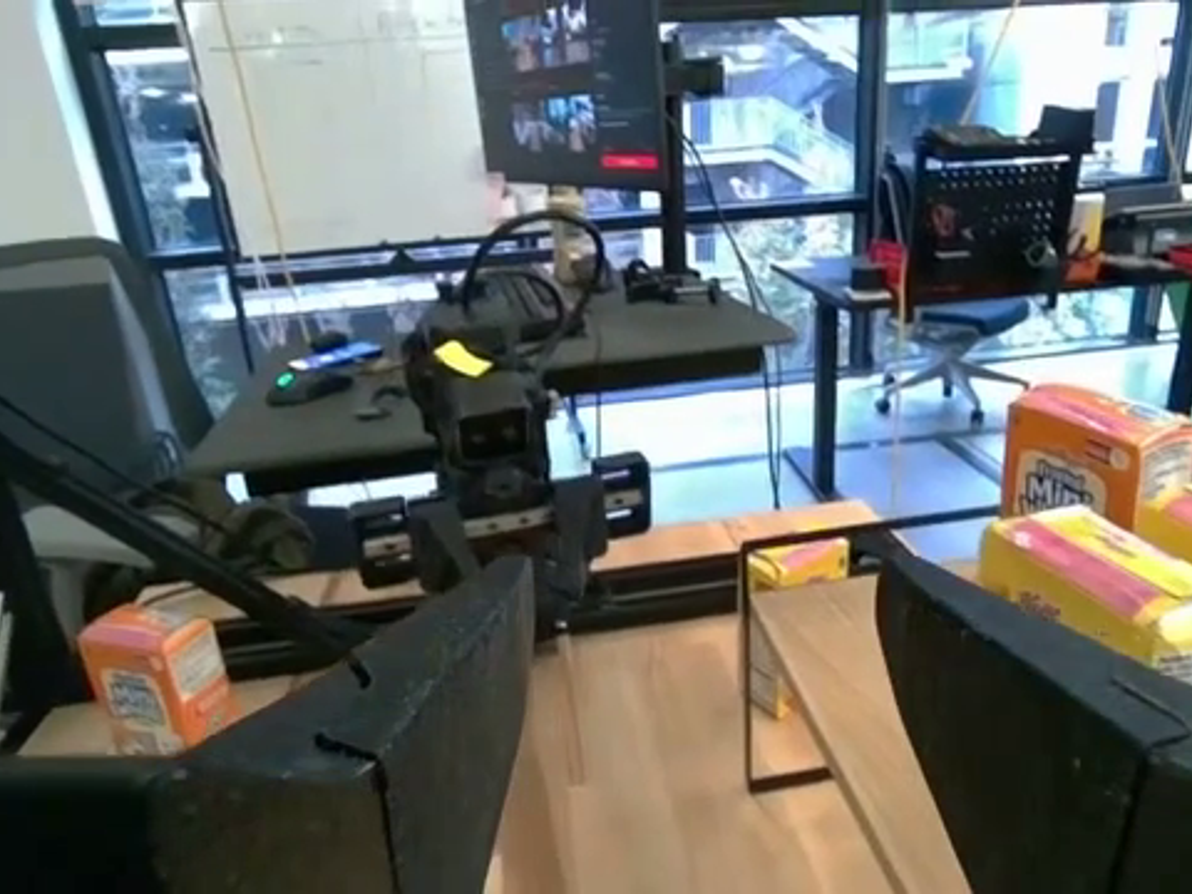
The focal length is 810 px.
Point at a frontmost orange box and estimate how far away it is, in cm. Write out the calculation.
Position in the image: (152, 649)
Edge pixels: (98, 696), (220, 655)
Span in the image = √((220 − 98)² + (696 − 655)²) = 129 px
Real span ≈ 8.4 cm
Distance = focal length × real span / span in the image = 810 × 8.4 / 129 = 52.7 cm
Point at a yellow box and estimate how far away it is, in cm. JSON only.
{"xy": [1066, 567], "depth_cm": 24.9}
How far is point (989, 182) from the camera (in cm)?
216.0
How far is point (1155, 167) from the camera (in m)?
3.71
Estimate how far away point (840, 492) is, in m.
2.83
